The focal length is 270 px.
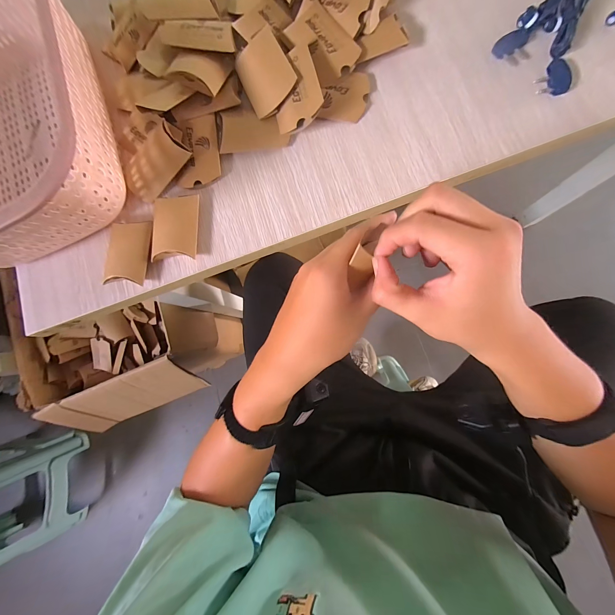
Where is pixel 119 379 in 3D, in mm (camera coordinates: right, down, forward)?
(-429, 164, 621)

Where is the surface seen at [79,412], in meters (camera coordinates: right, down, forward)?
(-0.593, 0.274, 0.706)

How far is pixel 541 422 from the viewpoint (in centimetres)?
22.7

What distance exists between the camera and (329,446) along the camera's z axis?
42.1 centimetres

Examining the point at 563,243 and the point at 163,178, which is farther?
the point at 563,243

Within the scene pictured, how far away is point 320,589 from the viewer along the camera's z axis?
0.23 m

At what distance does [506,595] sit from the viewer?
0.690ft

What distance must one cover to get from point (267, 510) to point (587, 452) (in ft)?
1.25

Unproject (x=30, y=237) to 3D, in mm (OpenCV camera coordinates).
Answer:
(-298, -75, 292)

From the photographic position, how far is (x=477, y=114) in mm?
294

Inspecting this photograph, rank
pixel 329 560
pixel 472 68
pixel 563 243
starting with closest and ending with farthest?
pixel 329 560 < pixel 472 68 < pixel 563 243

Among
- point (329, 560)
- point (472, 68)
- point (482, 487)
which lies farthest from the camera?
point (482, 487)

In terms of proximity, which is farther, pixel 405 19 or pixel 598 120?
pixel 405 19

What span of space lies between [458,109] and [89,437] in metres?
1.75

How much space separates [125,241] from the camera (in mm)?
320

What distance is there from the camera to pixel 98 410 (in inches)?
28.61

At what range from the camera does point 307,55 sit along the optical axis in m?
0.29

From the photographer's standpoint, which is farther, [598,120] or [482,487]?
[482,487]

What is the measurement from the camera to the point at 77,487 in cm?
120.4

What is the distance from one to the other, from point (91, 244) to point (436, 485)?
1.749ft

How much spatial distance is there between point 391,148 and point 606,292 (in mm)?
1265

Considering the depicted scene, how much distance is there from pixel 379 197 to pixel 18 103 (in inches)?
19.75

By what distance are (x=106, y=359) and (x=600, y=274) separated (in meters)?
1.69
